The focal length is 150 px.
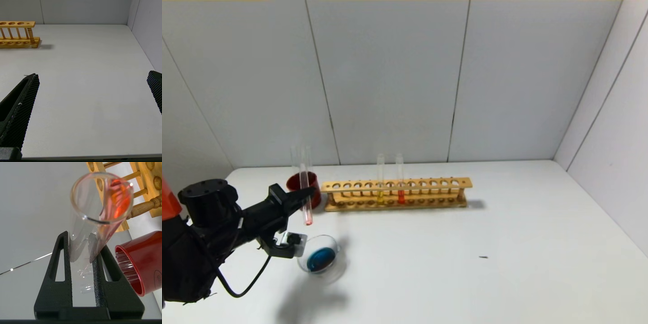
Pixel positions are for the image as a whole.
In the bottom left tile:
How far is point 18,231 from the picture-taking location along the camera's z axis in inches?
15.67

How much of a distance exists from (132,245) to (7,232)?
33.8cm

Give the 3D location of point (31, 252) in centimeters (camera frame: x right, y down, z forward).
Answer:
(-14.1, 2.6, 40.5)

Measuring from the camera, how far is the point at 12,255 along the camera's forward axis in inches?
15.84

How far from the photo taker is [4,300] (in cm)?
41.1

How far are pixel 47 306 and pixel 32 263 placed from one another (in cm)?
36.1

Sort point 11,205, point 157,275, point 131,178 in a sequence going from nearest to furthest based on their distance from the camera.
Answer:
1. point 157,275
2. point 131,178
3. point 11,205

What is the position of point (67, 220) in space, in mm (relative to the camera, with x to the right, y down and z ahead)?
(-39, -63, 404)

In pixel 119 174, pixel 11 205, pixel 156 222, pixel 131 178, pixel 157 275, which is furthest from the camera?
pixel 11 205

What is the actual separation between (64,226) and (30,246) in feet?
0.374

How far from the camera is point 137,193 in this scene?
0.232m

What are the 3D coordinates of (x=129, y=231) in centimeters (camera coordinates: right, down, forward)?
(13.2, -3.1, 41.7)

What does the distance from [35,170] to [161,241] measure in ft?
1.176

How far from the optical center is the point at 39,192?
0.394 m

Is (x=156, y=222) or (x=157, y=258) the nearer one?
(x=157, y=258)

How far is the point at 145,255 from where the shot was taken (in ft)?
0.648

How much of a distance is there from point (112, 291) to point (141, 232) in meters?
0.297

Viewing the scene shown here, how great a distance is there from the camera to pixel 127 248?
21.0 cm

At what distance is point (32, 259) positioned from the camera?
1.334 feet

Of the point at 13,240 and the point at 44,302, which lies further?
the point at 13,240

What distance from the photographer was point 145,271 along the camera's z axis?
19.1 cm

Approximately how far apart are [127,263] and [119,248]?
3.3cm

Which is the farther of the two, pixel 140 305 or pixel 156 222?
pixel 156 222
